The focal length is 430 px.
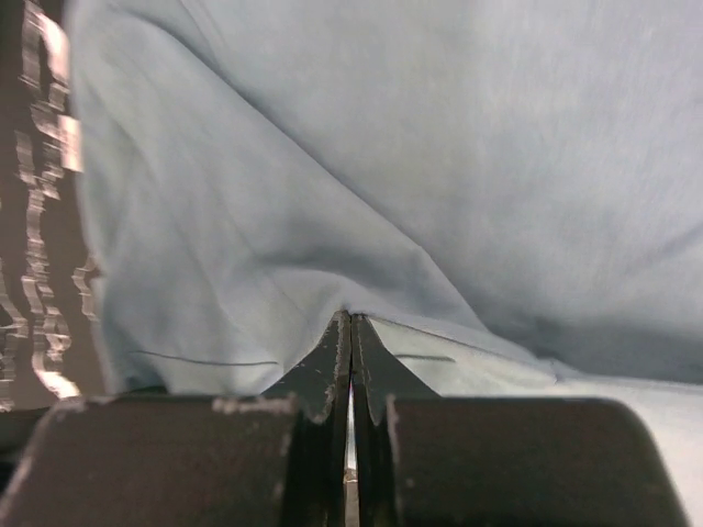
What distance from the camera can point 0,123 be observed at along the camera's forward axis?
0.702 feet

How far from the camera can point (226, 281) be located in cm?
20.3

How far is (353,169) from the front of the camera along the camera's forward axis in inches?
7.40

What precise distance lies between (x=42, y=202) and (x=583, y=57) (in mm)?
262

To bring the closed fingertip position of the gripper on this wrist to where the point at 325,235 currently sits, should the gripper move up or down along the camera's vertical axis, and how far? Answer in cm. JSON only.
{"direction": "up", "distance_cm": 3.4}

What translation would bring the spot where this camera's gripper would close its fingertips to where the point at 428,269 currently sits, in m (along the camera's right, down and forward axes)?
(0.034, -0.019, 0.039)

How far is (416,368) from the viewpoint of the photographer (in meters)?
0.194

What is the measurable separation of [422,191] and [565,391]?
10.6cm

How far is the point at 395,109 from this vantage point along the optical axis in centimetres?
17.8

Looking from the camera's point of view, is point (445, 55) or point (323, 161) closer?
point (445, 55)

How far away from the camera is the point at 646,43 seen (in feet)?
0.513

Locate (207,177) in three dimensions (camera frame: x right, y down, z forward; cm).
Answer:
(-6.8, -4.2, 19.6)

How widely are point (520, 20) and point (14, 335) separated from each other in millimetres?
311

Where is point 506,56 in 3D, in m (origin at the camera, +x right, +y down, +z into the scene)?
(0.059, -0.082, 0.165)

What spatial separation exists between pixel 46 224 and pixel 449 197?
0.209 m

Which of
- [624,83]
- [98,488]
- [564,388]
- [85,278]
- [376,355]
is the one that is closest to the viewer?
[98,488]

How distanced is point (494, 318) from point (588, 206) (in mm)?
60

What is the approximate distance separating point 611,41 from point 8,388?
1.206 feet

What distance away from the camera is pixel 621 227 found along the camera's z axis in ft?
0.573

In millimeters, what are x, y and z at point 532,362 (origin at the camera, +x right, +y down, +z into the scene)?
(76, 41, 185)

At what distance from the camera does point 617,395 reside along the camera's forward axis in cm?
18.4

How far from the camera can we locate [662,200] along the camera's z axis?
169mm

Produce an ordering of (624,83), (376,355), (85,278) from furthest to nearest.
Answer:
1. (85,278)
2. (624,83)
3. (376,355)

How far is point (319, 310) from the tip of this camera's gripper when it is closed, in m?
0.049

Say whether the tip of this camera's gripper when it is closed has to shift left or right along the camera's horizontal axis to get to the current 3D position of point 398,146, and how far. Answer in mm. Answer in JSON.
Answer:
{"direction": "right", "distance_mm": 20}

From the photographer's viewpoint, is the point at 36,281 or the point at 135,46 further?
the point at 36,281
